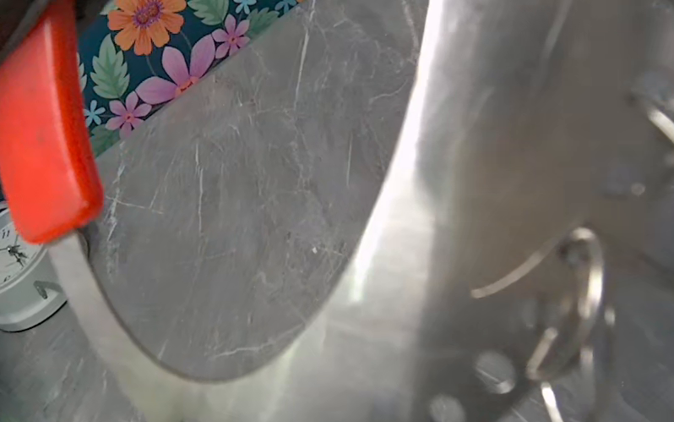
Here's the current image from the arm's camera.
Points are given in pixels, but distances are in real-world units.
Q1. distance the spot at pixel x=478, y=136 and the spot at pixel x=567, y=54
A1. It comes to 0.5 in.

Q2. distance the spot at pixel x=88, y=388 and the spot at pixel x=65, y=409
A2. It comes to 0.9 in.

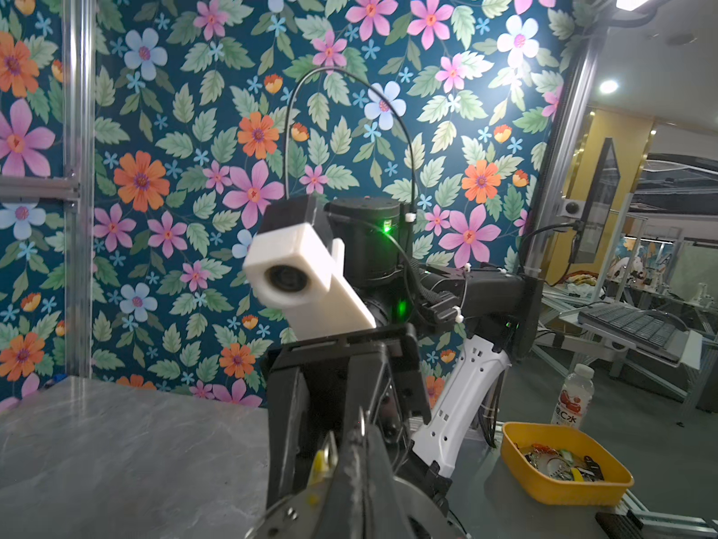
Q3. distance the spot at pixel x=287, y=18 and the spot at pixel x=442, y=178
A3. It comes to 17.5 in.

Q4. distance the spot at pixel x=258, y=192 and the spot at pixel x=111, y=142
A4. It comes to 12.8 in.

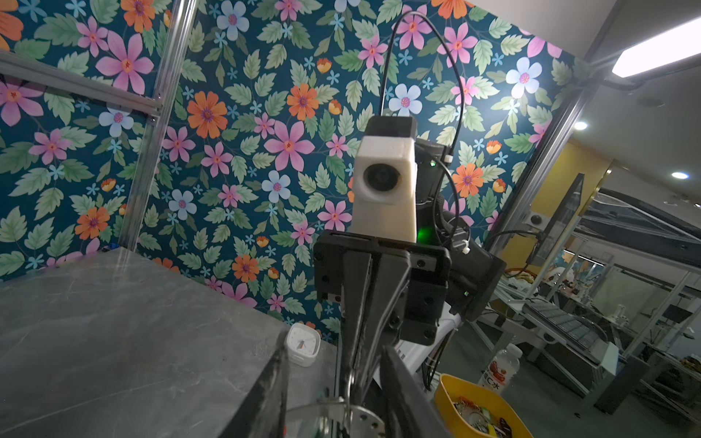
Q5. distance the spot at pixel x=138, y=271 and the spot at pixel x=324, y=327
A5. It comes to 21.9 in.

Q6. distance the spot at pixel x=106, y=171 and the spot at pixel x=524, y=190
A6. It comes to 43.7 in.

